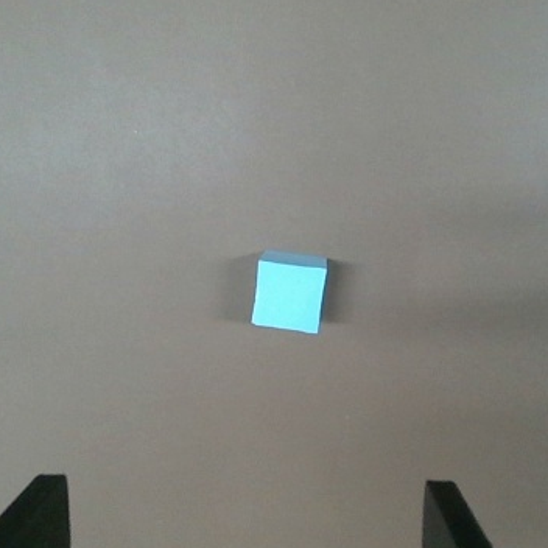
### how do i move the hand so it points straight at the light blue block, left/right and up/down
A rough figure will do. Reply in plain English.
Move the gripper 0.01 meters right and 0.04 meters up.

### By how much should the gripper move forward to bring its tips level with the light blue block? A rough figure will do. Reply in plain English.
Around 0.36 meters to go.

